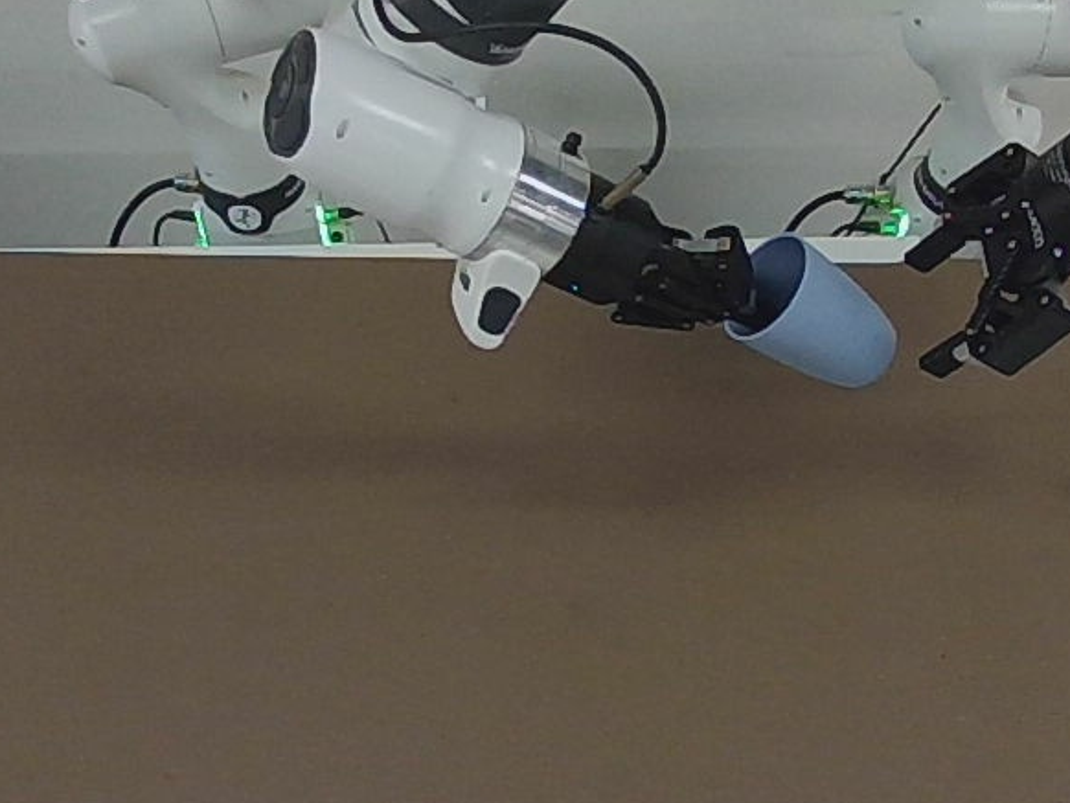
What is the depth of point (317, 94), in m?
0.59
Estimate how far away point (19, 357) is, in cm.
114.1
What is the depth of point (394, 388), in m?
1.13
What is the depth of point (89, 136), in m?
1.84
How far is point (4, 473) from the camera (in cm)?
106.1
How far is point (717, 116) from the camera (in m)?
1.85
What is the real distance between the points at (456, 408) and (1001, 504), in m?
0.53
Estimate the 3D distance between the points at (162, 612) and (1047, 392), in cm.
86.8
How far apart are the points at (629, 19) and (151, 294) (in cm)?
87.5
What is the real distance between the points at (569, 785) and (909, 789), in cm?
27.1
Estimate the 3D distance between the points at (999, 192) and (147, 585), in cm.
76.1
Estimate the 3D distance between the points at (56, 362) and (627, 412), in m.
0.58
